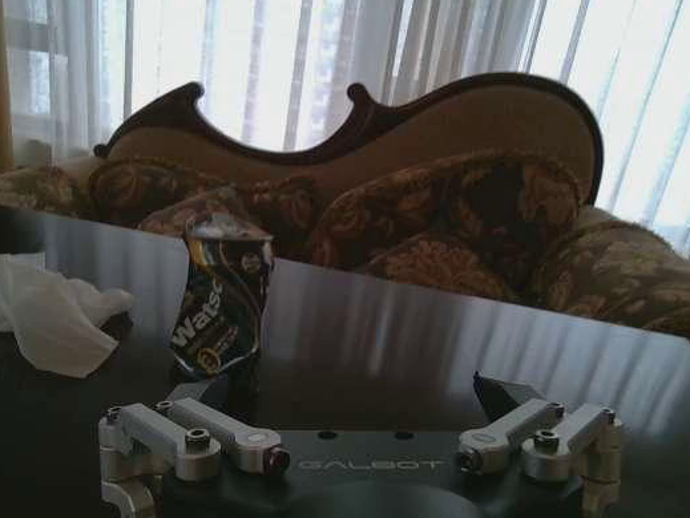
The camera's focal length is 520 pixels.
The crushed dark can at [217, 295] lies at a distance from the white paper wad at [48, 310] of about 0.116 meters.
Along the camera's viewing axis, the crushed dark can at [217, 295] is 0.291 meters out.
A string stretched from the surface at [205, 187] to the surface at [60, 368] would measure 1.322 meters.
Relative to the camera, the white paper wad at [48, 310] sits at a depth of 0.316 meters.
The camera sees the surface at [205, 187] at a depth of 1.568 meters.
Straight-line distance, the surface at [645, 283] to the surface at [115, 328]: 0.999 meters.
